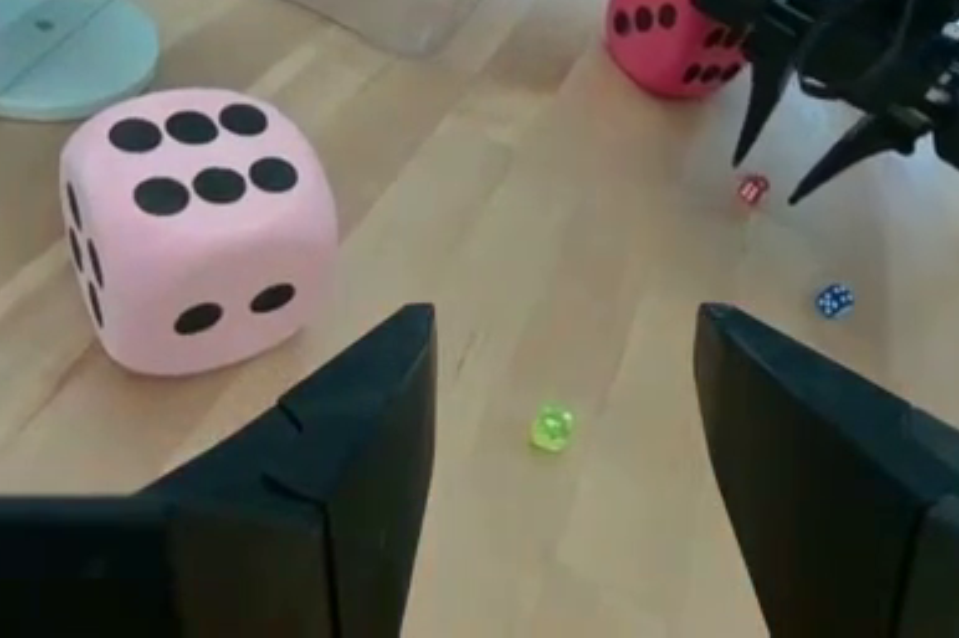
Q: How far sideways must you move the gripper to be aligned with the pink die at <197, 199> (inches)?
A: Best guess: 4.5 inches to the left.
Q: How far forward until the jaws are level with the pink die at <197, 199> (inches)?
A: 7.0 inches.
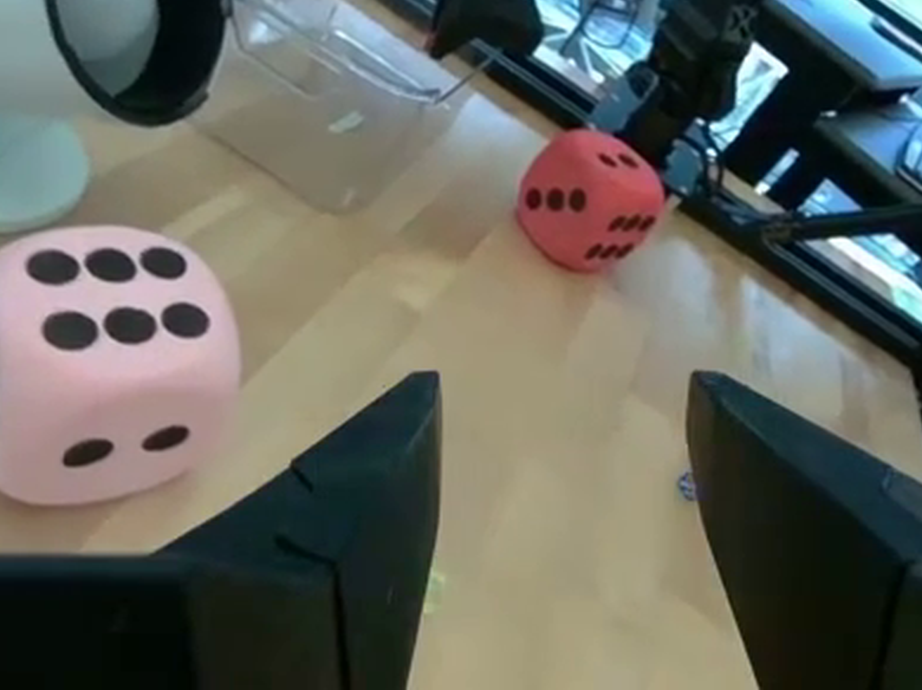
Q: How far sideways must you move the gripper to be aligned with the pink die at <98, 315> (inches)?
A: Best guess: 6.3 inches to the left.
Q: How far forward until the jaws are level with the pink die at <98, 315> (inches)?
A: 6.7 inches.
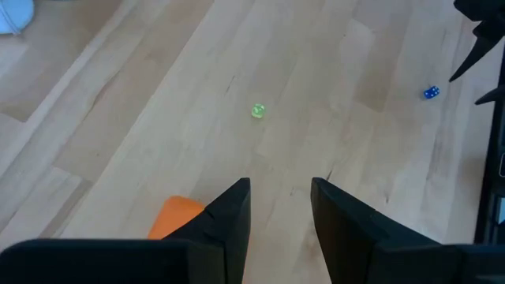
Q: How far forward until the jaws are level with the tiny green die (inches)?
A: 8.6 inches.
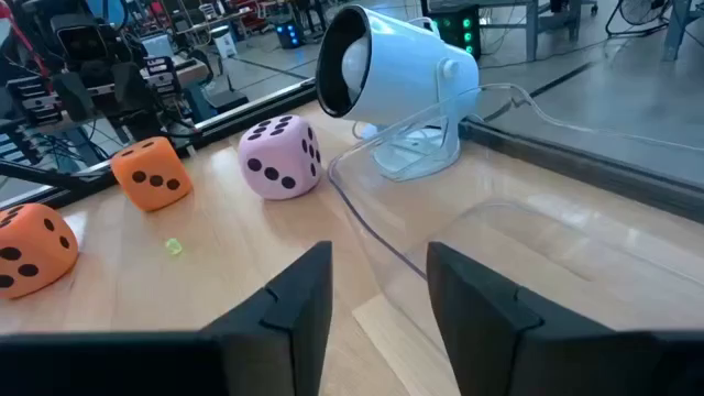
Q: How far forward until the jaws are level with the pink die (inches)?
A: 11.6 inches.
